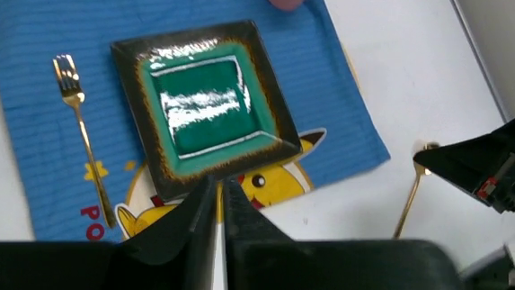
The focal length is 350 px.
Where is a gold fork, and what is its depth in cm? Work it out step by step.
Position in the image: (66, 73)
Edge pixels: (61, 55), (109, 226)
Size in pixels = sqrt((109 - 61)^2 + (226 - 55)^2) = 178 px
True size ≈ 21.3 cm
Depth = focal length * true size / size in pixels = 350 * 21.3 / 178 = 41.9 cm
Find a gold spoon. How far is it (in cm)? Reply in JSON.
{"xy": [418, 181], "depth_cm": 55.8}
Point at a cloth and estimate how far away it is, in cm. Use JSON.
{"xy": [74, 5], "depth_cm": 43.5}
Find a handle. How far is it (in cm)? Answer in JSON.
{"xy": [104, 201], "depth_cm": 40.8}
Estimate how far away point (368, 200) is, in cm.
52.3
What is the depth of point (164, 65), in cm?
45.5
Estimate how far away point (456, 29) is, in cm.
67.5
